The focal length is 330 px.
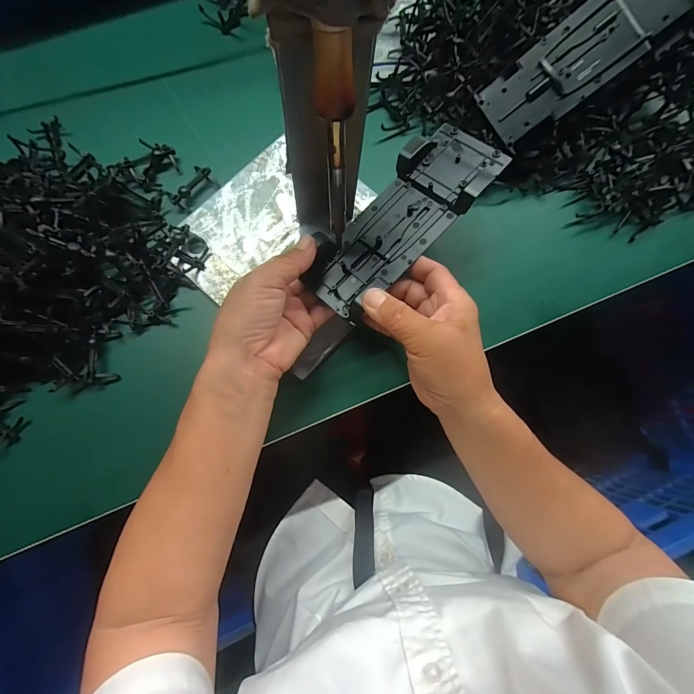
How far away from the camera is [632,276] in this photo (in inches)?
13.78

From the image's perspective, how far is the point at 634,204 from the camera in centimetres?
36.6

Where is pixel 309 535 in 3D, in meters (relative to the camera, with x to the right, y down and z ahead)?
(-0.049, 0.242, 0.428)

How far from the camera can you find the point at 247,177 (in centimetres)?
34.6

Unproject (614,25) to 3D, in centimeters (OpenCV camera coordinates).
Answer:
(24.0, -28.8, 29.7)

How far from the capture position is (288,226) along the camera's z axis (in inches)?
13.29

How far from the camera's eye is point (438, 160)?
289 mm

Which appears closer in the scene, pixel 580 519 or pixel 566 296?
pixel 580 519

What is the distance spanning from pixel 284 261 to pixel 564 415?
0.986 meters

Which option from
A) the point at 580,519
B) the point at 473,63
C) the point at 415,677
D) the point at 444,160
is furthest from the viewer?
the point at 473,63

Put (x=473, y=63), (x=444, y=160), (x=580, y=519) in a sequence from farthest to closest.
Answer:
(x=473, y=63), (x=444, y=160), (x=580, y=519)

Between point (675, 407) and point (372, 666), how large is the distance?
0.993 m

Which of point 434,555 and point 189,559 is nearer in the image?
point 189,559

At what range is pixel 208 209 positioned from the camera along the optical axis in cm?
33.6

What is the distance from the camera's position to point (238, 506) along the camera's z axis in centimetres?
26.2

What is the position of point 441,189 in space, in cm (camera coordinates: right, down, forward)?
(8.0, -13.4, 28.2)

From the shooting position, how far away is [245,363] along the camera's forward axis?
23.0 cm

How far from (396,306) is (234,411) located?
0.438ft

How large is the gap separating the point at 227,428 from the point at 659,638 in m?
0.290

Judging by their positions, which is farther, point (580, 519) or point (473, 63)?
point (473, 63)

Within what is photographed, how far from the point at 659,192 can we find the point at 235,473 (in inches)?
20.08

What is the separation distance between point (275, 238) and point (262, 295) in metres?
0.126

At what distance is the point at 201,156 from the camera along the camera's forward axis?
0.358 meters
